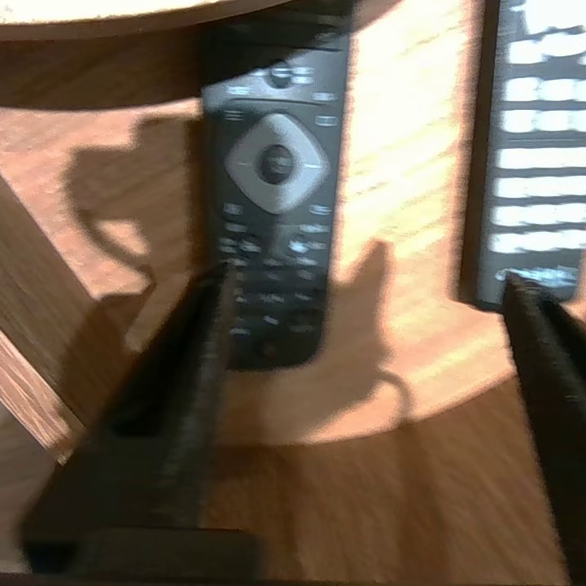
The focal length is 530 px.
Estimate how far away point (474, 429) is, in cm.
23.3
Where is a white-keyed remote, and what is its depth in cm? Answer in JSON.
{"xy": [543, 155], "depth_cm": 19.3}
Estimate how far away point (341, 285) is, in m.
0.220
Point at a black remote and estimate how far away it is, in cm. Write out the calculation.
Location: (276, 203)
Edge pixels: (207, 179), (336, 187)
Size in the image = √((336 - 207)² + (187 - 179)²) = 129 px
True size ≈ 4.4 cm
Depth = focal length · true size / size in the image = 530 · 4.4 / 129 = 18.1 cm
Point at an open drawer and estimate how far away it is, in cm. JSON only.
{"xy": [413, 146], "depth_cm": 20.5}
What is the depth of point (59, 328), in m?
0.163
